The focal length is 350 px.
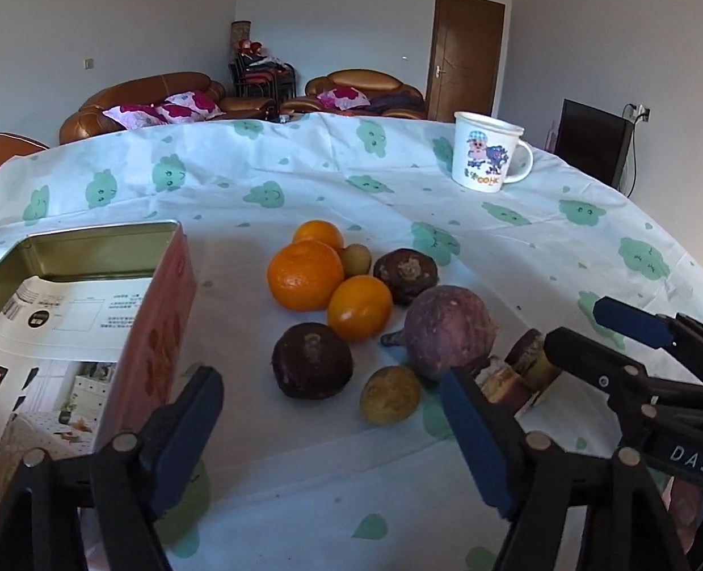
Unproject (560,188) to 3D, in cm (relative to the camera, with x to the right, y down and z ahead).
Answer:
(30.0, -13.6, 41.6)

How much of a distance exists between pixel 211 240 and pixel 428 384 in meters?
0.207

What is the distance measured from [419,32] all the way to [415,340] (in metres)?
4.561

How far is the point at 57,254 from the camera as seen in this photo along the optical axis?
0.644ft

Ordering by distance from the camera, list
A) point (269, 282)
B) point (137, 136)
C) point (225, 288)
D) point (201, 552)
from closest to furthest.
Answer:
point (201, 552) → point (269, 282) → point (225, 288) → point (137, 136)

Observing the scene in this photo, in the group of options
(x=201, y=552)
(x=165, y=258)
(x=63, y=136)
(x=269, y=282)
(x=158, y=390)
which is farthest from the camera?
(x=63, y=136)

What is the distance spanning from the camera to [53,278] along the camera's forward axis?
0.677 ft

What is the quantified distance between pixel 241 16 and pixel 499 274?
5104 mm

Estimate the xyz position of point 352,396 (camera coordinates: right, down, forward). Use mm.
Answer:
(1, 55, 168)

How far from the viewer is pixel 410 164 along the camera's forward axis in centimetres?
48.5

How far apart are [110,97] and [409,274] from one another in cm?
296.0

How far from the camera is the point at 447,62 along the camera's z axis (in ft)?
11.657

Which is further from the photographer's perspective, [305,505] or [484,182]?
[484,182]

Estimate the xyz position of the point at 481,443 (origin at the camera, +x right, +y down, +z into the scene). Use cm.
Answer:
(3.3, 3.9, 7.6)

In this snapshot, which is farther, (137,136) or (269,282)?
(137,136)

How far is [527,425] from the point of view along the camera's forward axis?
6.13 inches

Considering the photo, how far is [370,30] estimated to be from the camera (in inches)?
135.69

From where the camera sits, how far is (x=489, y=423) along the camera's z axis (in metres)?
0.077

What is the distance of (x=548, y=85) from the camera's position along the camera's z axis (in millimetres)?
2323

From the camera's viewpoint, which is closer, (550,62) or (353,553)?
(353,553)

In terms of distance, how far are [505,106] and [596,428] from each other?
4.423 meters

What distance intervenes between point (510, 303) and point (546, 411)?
0.310 ft

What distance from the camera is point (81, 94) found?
5.910ft
